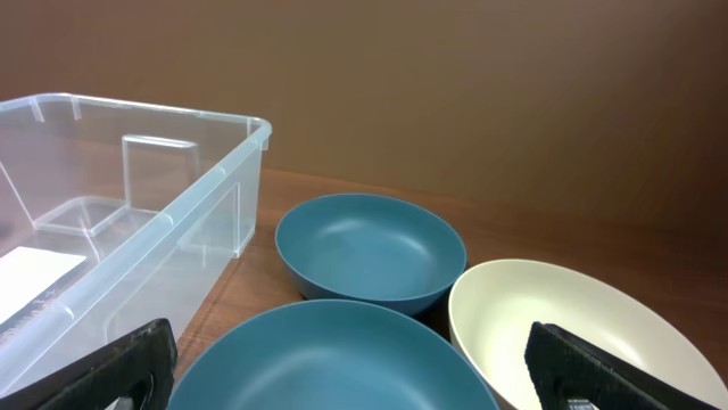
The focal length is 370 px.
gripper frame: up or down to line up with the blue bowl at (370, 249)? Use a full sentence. Go down.
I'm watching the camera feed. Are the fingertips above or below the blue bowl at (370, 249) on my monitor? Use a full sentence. The fingertips appear below the blue bowl at (370, 249) in the picture.
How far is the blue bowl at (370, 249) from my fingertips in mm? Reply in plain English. Distance from the fingertips to the blue bowl at (370, 249): 362 millimetres.
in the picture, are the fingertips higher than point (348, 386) Yes.
